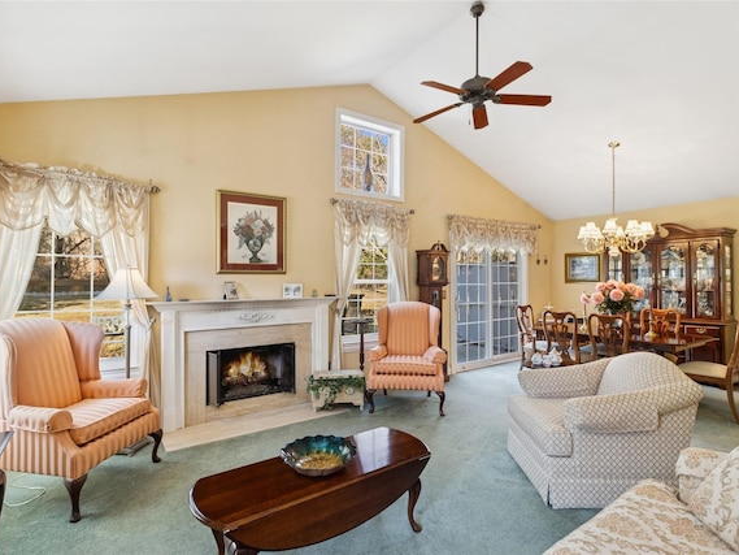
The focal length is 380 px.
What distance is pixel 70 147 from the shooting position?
3.16 m

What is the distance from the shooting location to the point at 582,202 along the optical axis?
19.7 ft

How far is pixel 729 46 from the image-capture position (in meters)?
3.15

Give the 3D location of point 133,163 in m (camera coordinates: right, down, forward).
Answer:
(-2.14, -1.03, 3.39)

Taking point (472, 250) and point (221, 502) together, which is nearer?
point (221, 502)

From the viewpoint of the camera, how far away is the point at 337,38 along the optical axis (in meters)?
3.30

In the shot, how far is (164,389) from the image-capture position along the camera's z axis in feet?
11.2

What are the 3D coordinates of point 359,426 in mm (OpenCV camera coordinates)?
(-98, 1381, 3485)

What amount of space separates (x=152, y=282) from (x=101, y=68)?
175cm

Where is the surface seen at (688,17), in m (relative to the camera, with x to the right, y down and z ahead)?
(2.52, -2.05, 3.00)

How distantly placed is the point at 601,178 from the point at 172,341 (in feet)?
18.9

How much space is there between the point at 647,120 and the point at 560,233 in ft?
9.49

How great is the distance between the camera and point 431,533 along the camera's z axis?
2.02 meters

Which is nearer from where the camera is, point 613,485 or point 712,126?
point 613,485

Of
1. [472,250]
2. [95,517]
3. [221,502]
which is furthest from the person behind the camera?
[472,250]

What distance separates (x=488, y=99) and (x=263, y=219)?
2469 mm

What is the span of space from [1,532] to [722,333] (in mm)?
6950

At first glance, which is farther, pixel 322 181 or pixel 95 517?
pixel 322 181

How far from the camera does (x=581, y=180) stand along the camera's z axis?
545 cm

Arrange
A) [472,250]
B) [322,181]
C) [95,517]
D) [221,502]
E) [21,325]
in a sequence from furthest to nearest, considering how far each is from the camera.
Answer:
[472,250] → [322,181] → [21,325] → [95,517] → [221,502]

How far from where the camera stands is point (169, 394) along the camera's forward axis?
3.42m

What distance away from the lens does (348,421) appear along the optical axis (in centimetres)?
362

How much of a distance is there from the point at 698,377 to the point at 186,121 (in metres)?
5.58
